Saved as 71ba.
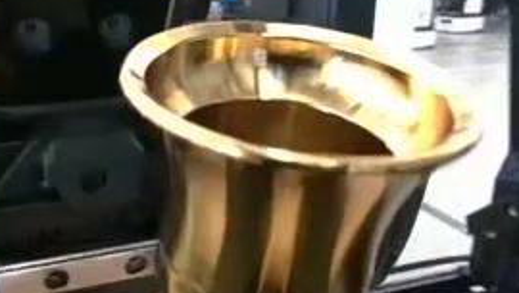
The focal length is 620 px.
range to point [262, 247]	7 cm
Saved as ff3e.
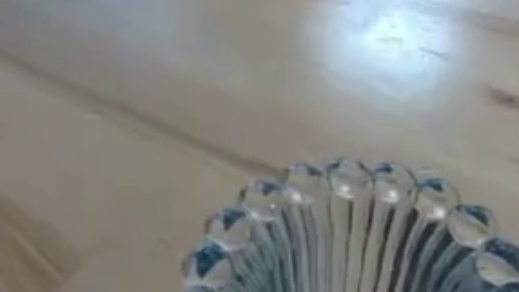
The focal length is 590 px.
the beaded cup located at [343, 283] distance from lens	10 cm
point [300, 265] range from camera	9 cm
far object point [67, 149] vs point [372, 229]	Point [67, 149]
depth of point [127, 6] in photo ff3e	29 cm
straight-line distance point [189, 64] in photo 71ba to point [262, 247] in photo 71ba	3 cm
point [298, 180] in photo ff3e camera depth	9 cm
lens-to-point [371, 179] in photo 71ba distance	7 cm
